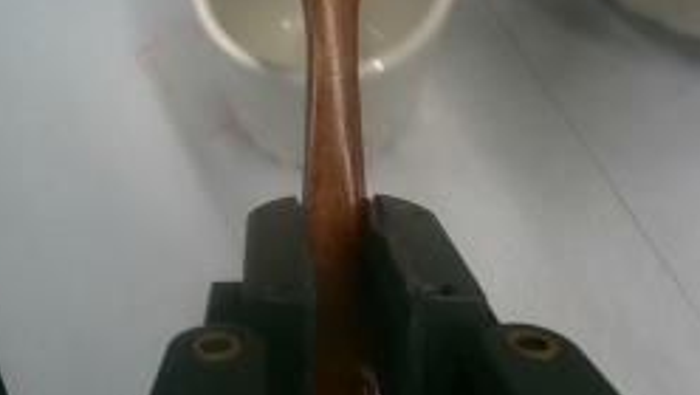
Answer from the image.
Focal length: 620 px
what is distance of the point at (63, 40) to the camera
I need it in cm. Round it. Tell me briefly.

It's about 21 centimetres away.

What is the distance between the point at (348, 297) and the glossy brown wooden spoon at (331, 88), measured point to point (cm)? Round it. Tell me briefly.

3 centimetres or so.

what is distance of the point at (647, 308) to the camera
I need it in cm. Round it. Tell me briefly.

Around 19 centimetres.

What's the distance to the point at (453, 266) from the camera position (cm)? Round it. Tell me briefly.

Roughly 8 centimetres from the viewpoint.

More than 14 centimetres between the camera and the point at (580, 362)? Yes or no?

no

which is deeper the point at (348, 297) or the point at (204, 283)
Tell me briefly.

The point at (204, 283) is more distant.

